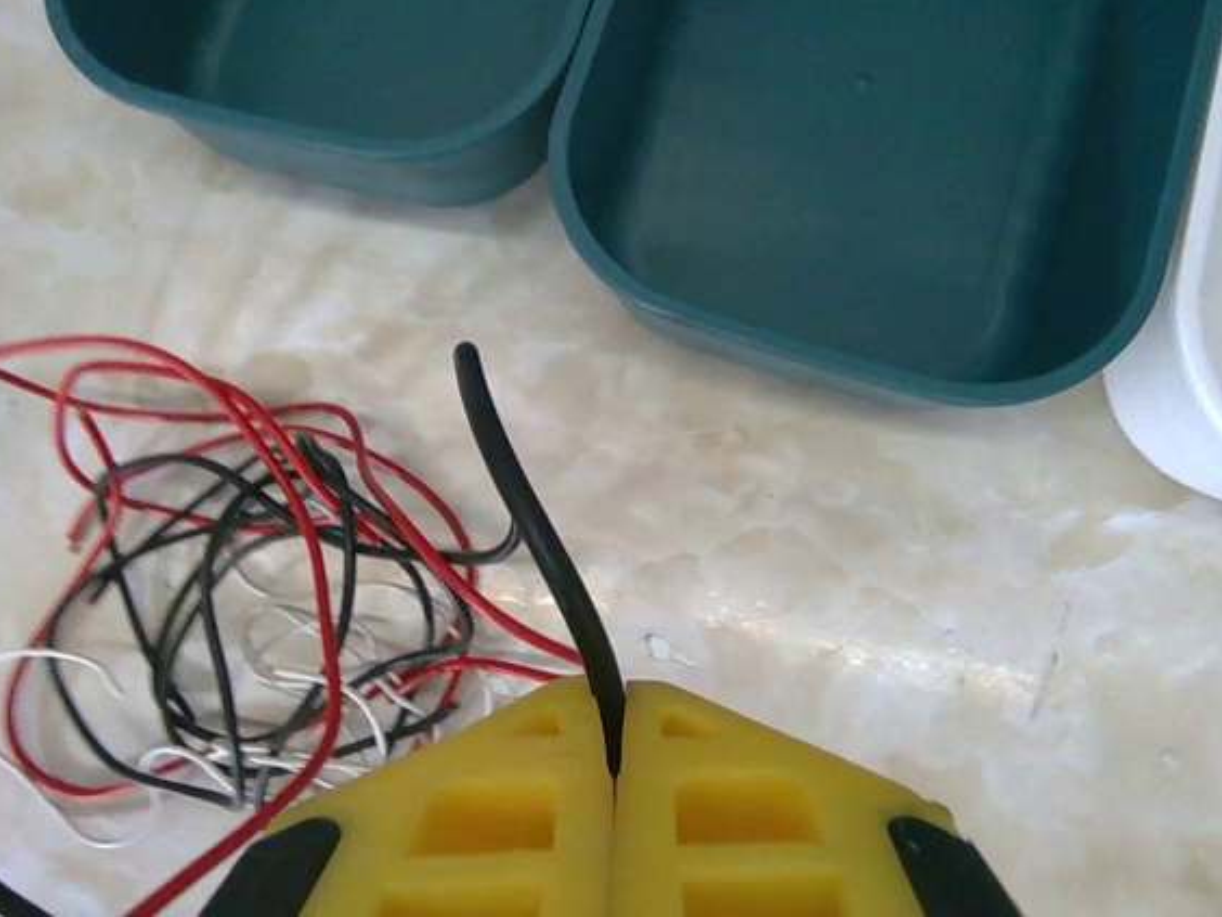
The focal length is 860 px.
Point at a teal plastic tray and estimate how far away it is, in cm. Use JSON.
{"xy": [876, 131], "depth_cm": 29.3}
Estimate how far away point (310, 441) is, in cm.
27.6
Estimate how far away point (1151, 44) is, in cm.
25.2
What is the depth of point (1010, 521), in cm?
26.8
